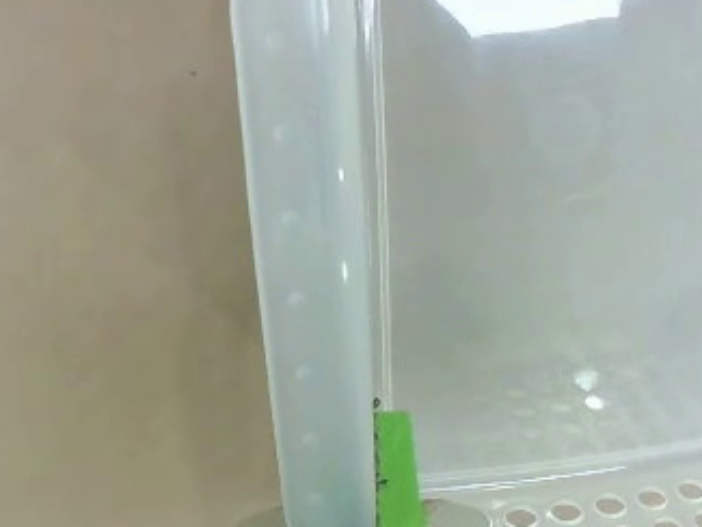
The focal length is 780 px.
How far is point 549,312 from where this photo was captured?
0.19 meters

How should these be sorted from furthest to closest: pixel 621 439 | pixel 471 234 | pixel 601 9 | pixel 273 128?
pixel 621 439, pixel 471 234, pixel 601 9, pixel 273 128

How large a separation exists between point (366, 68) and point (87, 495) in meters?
0.15

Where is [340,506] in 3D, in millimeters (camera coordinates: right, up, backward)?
(-1, -32, -101)

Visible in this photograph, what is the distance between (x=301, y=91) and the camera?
83 mm

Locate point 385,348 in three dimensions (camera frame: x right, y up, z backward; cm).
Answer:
(0.9, -2.1, -19.3)

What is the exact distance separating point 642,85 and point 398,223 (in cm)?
6.6

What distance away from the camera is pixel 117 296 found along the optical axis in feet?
0.62

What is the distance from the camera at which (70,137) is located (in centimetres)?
17.0

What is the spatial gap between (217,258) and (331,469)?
0.307 feet

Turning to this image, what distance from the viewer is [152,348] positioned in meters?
0.19

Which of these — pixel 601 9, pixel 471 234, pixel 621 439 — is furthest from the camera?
pixel 621 439

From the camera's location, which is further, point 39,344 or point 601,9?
point 39,344

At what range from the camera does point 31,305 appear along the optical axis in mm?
189

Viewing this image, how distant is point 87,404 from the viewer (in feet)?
0.66

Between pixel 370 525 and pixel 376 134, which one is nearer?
pixel 370 525

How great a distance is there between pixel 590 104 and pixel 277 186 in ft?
0.36

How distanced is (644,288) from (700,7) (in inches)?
2.80

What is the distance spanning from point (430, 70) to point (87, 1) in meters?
0.08

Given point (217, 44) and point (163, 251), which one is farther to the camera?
point (163, 251)

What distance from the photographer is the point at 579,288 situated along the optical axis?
189 mm

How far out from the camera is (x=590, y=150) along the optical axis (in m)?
0.17

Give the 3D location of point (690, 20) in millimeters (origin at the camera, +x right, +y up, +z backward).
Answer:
(79, 55, -163)
